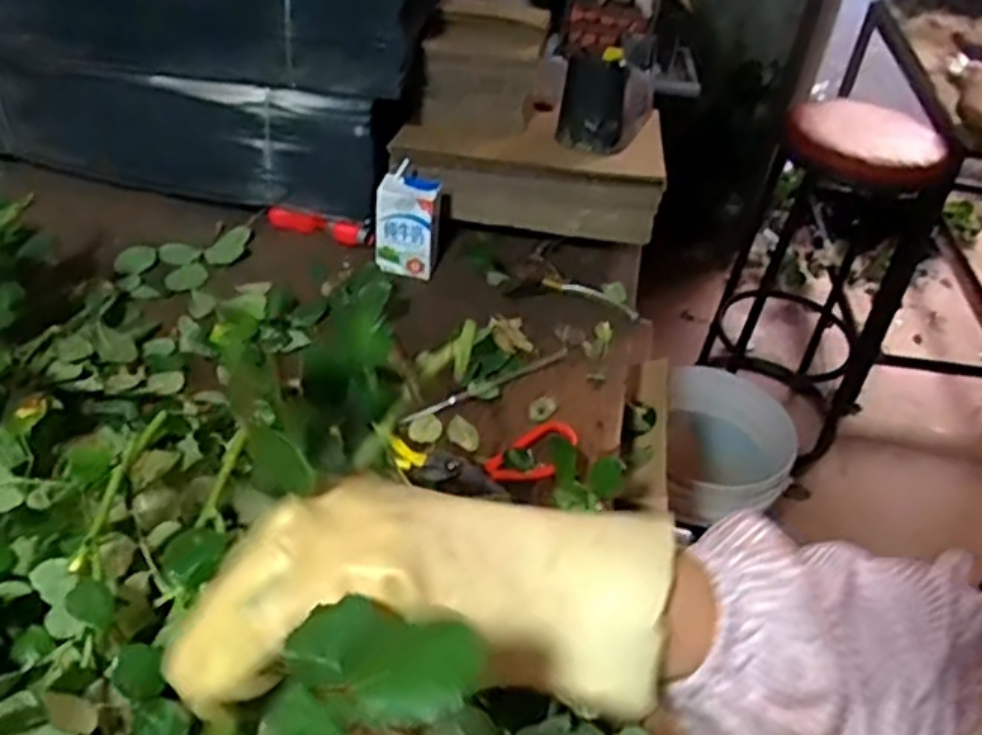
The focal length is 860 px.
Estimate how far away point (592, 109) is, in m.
0.978
